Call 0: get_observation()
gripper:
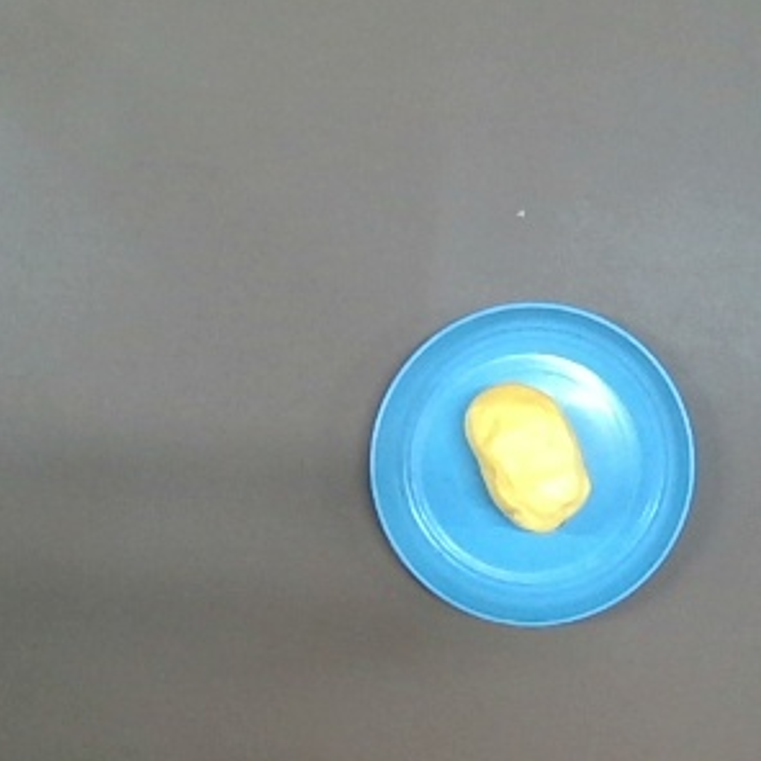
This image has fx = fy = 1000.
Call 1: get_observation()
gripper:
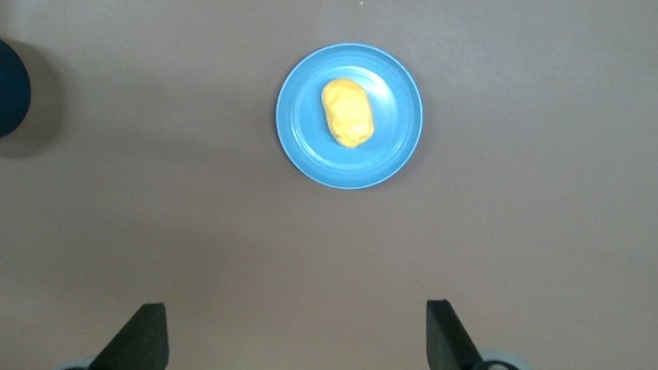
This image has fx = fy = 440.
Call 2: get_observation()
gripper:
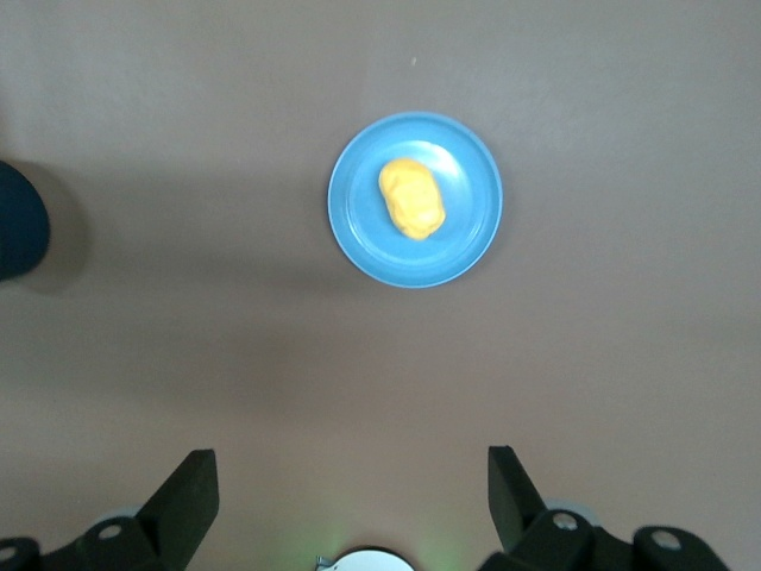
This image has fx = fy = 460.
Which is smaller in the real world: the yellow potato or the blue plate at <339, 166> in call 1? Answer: The yellow potato
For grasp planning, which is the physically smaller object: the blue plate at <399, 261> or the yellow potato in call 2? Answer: The yellow potato
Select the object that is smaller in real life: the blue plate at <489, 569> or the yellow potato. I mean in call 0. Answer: The yellow potato
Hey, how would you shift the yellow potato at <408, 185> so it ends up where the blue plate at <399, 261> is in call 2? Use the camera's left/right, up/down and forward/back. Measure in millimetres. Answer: 6 millimetres to the left / 76 millimetres down / 68 millimetres forward
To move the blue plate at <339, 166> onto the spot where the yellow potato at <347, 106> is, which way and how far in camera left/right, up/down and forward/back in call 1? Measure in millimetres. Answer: 8 millimetres to the right / 79 millimetres up / 59 millimetres back
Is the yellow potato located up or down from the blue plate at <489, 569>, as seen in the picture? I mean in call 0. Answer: Up
